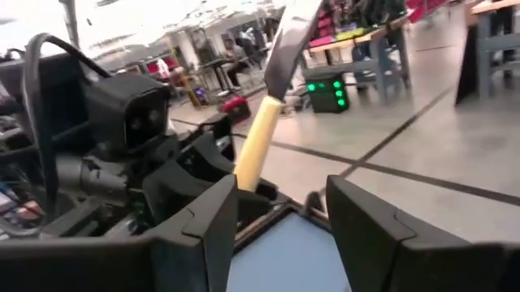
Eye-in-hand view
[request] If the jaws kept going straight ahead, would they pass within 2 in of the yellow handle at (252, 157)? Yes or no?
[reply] yes
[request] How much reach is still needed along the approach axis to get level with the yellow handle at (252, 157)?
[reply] 61 mm from the fingertips.
